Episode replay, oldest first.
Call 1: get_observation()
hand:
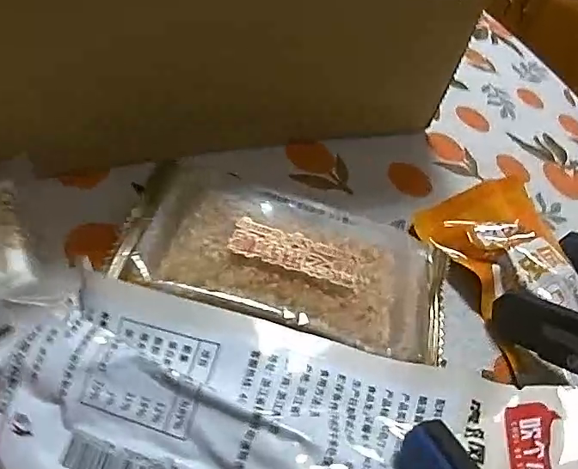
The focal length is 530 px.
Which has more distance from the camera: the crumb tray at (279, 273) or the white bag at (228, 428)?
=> the crumb tray
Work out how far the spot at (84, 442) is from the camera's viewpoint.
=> 109 mm
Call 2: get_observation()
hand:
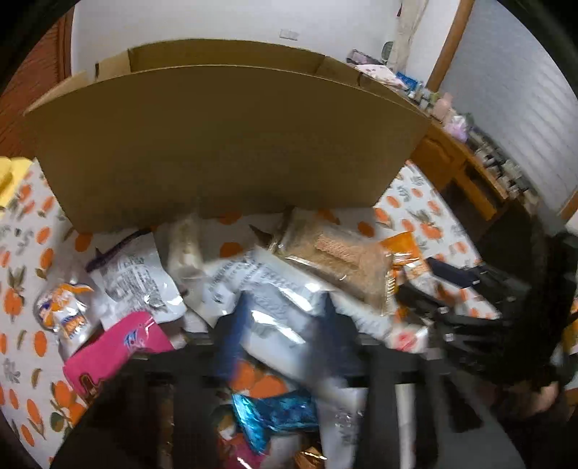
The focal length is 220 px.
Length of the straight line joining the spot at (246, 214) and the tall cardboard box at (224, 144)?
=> 74 mm
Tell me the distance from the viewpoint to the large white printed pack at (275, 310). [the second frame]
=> 128 mm
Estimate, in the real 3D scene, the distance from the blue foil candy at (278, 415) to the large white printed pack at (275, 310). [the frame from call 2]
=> 65 mm
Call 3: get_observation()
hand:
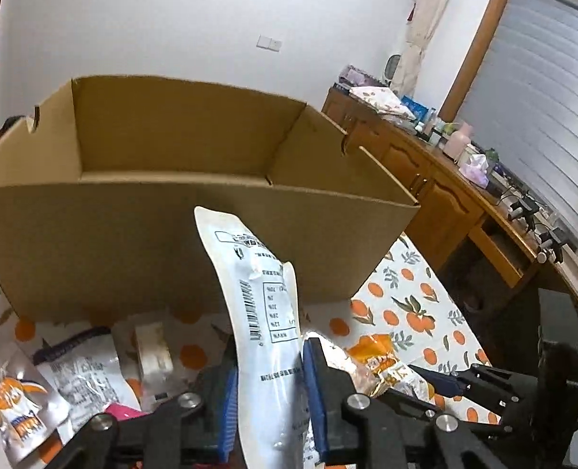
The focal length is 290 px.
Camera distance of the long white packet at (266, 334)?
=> 107 mm
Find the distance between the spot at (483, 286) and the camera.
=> 1329 mm
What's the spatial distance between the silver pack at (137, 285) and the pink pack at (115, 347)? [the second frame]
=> 42 mm
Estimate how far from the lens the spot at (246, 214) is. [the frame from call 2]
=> 186 mm
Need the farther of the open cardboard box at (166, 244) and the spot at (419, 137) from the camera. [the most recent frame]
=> the spot at (419, 137)
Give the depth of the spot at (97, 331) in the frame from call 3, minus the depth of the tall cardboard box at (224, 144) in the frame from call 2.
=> 45 mm
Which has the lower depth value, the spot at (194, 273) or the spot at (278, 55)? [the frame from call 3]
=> the spot at (194, 273)
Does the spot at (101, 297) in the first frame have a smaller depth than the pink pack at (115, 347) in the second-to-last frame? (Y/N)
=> N
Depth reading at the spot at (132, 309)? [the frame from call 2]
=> 102 mm
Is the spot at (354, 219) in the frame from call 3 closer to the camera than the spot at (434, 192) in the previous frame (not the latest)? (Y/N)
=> Y
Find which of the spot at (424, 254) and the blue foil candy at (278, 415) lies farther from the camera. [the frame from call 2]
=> the spot at (424, 254)
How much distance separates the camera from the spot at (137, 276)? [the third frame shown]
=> 161 mm
